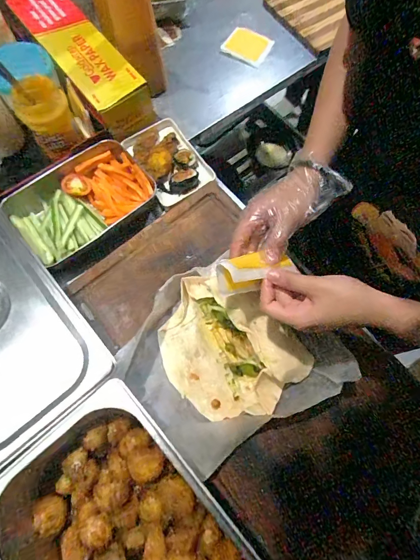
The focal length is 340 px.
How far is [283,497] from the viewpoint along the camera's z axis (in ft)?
1.41

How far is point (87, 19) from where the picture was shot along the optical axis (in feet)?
1.97

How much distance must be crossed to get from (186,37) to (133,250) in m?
0.52

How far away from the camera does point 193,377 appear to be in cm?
46.8

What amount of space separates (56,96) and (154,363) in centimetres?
44.8

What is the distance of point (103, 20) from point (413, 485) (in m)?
0.94

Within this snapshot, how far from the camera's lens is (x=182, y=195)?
592 mm

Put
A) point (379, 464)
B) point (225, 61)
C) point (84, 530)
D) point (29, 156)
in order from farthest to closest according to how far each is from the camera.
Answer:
point (225, 61)
point (29, 156)
point (379, 464)
point (84, 530)

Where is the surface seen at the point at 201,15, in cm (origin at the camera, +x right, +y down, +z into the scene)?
(-1.8, -58.9, 71.2)

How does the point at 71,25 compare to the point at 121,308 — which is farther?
the point at 71,25

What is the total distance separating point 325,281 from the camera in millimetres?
336

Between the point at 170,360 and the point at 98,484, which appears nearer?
the point at 98,484

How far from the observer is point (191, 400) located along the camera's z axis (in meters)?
0.46

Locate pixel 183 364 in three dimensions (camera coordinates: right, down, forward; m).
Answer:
(-0.036, 0.116, 0.474)

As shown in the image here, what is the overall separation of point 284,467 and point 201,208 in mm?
386

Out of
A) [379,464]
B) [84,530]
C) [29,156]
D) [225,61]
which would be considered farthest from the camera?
[225,61]

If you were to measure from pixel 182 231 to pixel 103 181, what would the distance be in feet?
0.58

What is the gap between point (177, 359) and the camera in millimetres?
477

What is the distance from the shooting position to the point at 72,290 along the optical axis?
508 millimetres

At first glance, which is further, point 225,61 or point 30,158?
point 225,61

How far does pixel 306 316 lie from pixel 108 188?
0.42 metres

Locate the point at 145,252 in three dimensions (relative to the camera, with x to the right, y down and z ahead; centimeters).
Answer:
(-10.0, -4.4, 52.7)

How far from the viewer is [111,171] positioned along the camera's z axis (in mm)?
583
